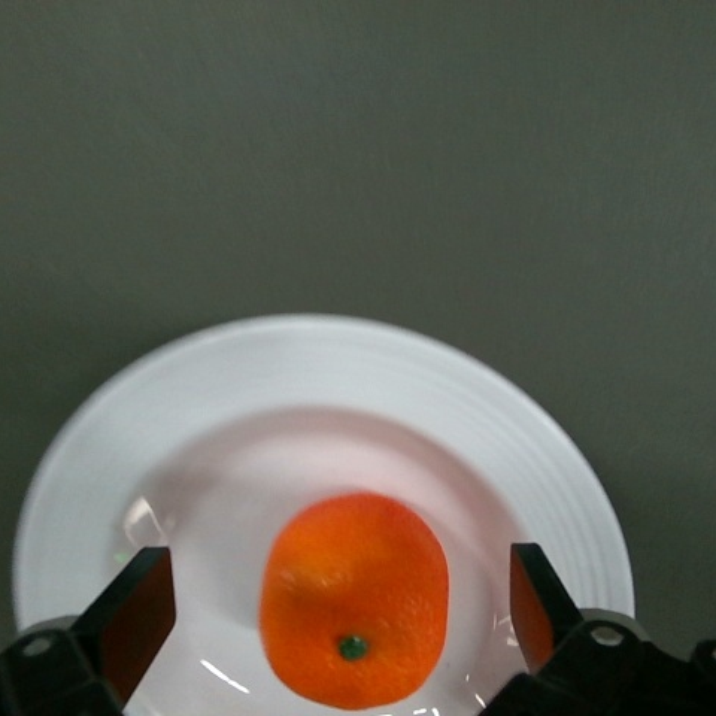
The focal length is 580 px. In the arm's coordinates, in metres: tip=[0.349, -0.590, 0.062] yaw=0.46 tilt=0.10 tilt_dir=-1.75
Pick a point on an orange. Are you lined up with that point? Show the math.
Orange: pixel (352, 597)
Where the gripper would land: (346, 570)
Gap right in the picture ≈ 0.002 m
Gap up in the picture ≈ -0.007 m
Picture right, in the arm's axes = (cos(yaw), sin(yaw)) = (cos(0.46), sin(0.46)) = (0.896, 0.444)
Picture up, in the arm's axes = (-sin(yaw), cos(yaw)) = (-0.444, 0.896)
Move = gap right × picture right + gap up × picture up = 0.002 × (0.896, 0.444) + (-0.007) × (-0.444, 0.896) = (0.005, -0.005) m
Goal = tip + move = (0.349, -0.590) + (0.005, -0.005) = (0.354, -0.595) m
Length of the move = √(0.005² + (-0.005)²) = 0.007 m
Lined up (within 0.02 m)? 0.007 < 0.02, so yes
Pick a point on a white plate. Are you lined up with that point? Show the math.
White plate: pixel (315, 358)
Where the gripper would land: (346, 570)
Gap right in the picture ≈ -0.012 m
Gap up in the picture ≈ 0.059 m
Picture right, in the arm's axes = (cos(yaw), sin(yaw)) = (cos(0.46), sin(0.46)) = (0.896, 0.444)
Picture up, in the arm's axes = (-sin(yaw), cos(yaw)) = (-0.444, 0.896)
Move = gap right × picture right + gap up × picture up = -0.012 × (0.896, 0.444) + 0.059 × (-0.444, 0.896) = (-0.037, 0.048) m
Goal = tip + move = (0.349, -0.590) + (-0.037, 0.048) = (0.312, -0.542) m
Length of the move = √((-0.037)² + 0.048²) = 0.061 m
Lined up (within 0.02 m)? 0.061 ≥ 0.02, so no
